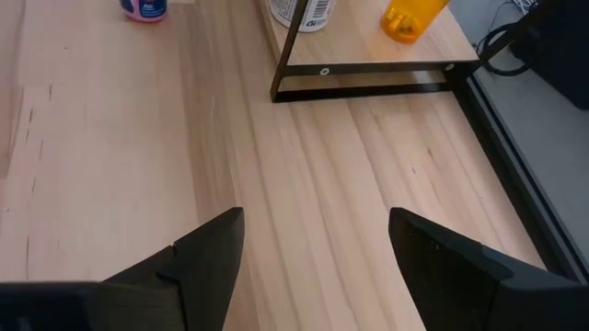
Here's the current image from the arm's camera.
The surface at 584,150 sits 135 centimeters from the camera.
The surface at 191,74 has a depth from the camera of 25 centimeters.
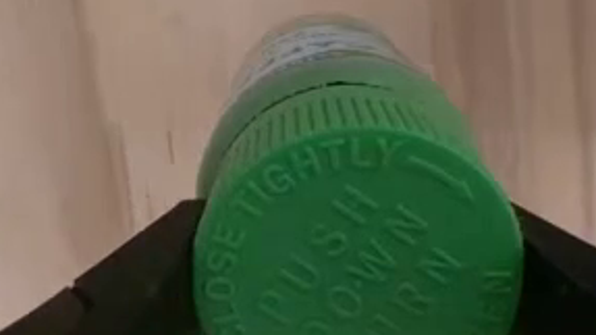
The surface at 165,80 sits 23 centimeters from the camera.
The surface at 42,213 has a depth from the camera of 23 centimeters.
